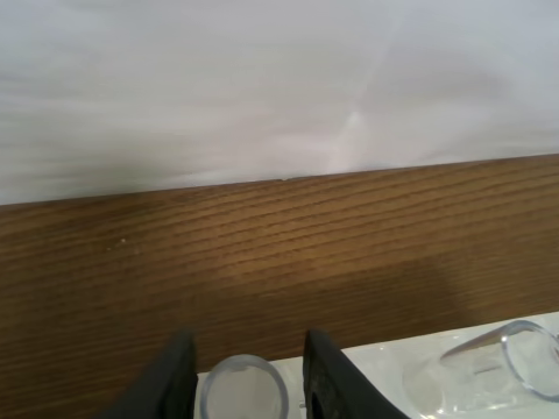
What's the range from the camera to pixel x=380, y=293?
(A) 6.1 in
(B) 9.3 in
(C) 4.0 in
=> (B)
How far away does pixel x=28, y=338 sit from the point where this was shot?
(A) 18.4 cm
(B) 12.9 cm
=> (A)
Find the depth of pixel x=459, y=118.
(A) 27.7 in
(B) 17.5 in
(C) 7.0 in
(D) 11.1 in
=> (D)
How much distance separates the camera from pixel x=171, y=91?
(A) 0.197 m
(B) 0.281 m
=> (A)
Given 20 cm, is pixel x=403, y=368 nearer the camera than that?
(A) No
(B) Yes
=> (B)
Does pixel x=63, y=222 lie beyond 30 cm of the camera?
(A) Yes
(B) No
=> (B)
